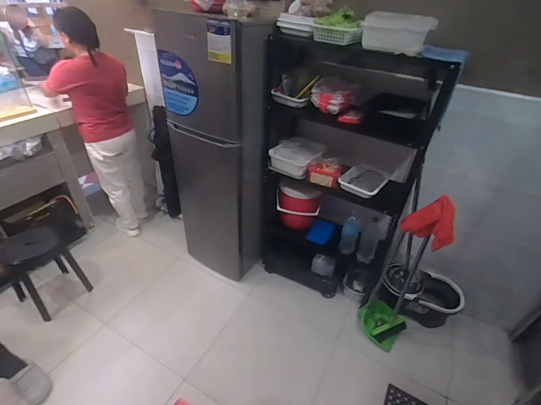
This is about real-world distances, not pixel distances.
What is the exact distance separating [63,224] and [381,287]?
2127 mm

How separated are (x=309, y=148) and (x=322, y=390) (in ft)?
4.324

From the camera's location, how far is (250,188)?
168.6 centimetres

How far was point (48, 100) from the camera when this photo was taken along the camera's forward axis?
1.889m

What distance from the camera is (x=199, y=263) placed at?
204.4cm

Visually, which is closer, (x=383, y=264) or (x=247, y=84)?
(x=247, y=84)

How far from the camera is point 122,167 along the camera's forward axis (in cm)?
208.1

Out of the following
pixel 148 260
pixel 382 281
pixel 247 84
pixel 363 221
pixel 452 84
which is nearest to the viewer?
pixel 452 84

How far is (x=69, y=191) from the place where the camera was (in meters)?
2.059

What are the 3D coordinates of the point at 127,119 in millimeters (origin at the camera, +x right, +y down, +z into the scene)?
(-982, -570, 2052)

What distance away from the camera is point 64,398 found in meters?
1.399

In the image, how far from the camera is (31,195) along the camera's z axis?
1869 millimetres

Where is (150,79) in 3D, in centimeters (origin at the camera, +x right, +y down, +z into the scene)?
(-90.2, -92.7, 224.2)

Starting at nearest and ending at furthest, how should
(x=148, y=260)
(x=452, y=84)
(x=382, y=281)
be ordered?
(x=452, y=84) < (x=382, y=281) < (x=148, y=260)

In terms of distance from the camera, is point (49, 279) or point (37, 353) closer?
point (37, 353)

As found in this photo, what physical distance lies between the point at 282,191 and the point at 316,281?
657 millimetres

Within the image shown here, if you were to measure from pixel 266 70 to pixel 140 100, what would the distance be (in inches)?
54.72

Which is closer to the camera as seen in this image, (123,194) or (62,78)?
(62,78)

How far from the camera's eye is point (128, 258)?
2099 mm

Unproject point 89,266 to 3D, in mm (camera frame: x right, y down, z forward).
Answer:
(-1252, 443, 2065)

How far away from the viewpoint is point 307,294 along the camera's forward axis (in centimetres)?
178.7

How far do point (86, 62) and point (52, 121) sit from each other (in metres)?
0.467

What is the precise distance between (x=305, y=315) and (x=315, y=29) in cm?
145.2
